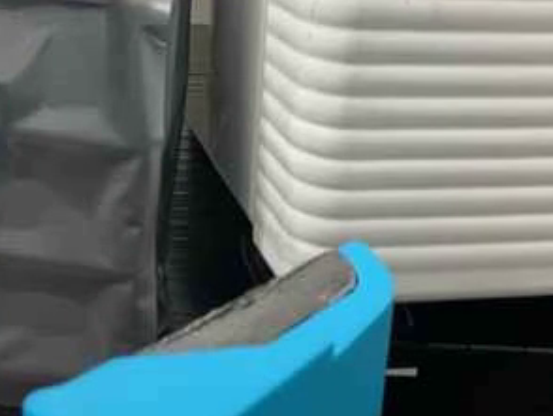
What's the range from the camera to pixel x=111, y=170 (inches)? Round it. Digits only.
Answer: 8
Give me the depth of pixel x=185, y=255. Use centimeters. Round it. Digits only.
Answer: 30
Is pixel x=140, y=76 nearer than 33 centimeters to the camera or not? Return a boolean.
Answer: true
